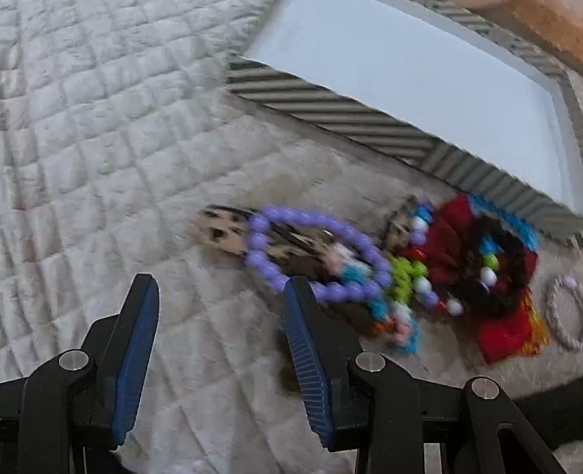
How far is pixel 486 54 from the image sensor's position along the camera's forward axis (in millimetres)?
379

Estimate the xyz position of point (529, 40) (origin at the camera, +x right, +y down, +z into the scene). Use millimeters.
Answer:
(351, -255, 435)

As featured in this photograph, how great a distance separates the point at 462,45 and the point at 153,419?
442 millimetres

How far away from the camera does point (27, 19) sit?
0.899 feet

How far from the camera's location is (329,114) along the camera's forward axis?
257 mm

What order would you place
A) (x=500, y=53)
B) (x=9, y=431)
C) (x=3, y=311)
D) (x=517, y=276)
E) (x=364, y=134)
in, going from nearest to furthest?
(x=9, y=431) < (x=3, y=311) < (x=517, y=276) < (x=364, y=134) < (x=500, y=53)

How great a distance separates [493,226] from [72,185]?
26.7cm

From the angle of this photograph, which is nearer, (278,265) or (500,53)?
(278,265)

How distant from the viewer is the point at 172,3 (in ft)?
1.044

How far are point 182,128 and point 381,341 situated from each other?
0.611 feet

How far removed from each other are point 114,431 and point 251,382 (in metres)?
0.136

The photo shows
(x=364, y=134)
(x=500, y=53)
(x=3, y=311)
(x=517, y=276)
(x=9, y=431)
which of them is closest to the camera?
(x=9, y=431)

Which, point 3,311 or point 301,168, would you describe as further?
point 301,168

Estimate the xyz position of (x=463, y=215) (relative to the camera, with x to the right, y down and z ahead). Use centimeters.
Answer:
(10.6, -1.0, 22.7)

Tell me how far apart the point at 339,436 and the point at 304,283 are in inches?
2.14

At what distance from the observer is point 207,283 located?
8.25 inches

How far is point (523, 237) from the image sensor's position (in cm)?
27.5

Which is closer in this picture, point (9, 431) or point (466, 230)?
point (9, 431)

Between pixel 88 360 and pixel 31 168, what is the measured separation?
0.662 feet

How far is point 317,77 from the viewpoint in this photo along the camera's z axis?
297 millimetres

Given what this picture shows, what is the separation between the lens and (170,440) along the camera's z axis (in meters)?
0.175

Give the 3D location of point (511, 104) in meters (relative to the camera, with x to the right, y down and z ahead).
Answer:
(0.232, -0.125, 0.347)

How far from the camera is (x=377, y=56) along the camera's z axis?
0.327 metres
